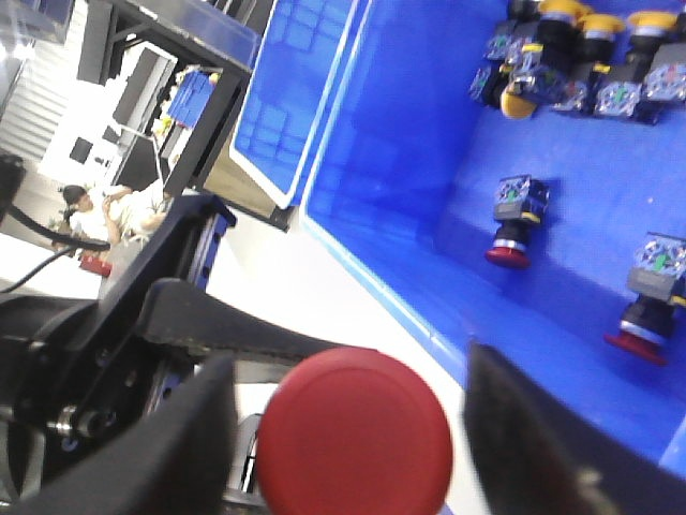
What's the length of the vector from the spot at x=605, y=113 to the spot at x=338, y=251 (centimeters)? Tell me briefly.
Around 23.1 centimeters.
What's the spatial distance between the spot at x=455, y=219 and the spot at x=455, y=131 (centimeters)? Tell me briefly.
About 9.5 centimeters.
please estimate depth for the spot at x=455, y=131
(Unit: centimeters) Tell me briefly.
Its depth is about 57.0 centimeters.
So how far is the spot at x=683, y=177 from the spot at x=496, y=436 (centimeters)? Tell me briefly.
approx 34.6 centimeters
